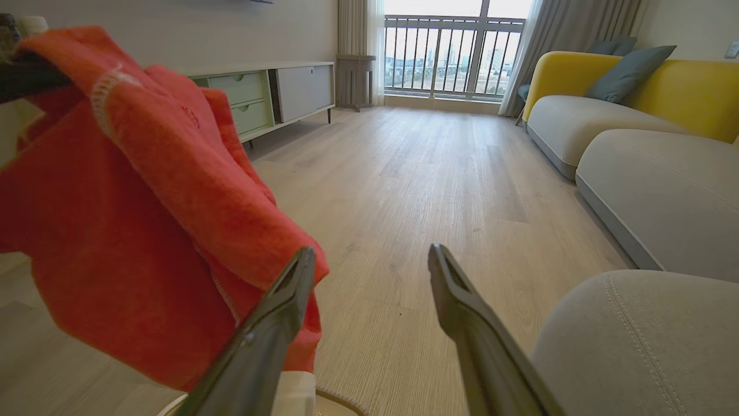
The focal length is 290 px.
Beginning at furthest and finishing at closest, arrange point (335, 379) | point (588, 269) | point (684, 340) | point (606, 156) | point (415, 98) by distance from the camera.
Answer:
point (415, 98), point (606, 156), point (588, 269), point (335, 379), point (684, 340)

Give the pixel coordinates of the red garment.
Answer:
(145, 203)

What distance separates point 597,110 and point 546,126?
37.9cm

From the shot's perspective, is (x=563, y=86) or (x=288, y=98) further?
(x=563, y=86)

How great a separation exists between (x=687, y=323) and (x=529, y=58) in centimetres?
360.5

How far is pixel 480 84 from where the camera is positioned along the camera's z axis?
3610 mm

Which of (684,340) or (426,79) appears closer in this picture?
(684,340)

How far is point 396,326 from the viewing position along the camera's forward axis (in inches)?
28.85

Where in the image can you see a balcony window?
[450,52]

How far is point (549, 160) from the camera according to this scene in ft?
6.270

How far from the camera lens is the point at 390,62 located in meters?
3.739

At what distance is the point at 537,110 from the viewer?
2.286 metres

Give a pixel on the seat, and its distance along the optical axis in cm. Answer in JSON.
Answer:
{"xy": [641, 341], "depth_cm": 30.4}

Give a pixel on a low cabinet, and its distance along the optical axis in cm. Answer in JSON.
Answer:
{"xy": [277, 93], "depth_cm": 181.1}

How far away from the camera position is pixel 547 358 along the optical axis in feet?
1.423

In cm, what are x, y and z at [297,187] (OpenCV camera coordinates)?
(-36.5, -10.1, 146.1)

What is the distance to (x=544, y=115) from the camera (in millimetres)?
2100

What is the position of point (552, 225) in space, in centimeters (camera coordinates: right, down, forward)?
(76.3, 7.6, 117.8)

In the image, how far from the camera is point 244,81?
153.9 centimetres

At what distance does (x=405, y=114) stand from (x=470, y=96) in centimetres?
99.1

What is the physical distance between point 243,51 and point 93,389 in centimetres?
208.7
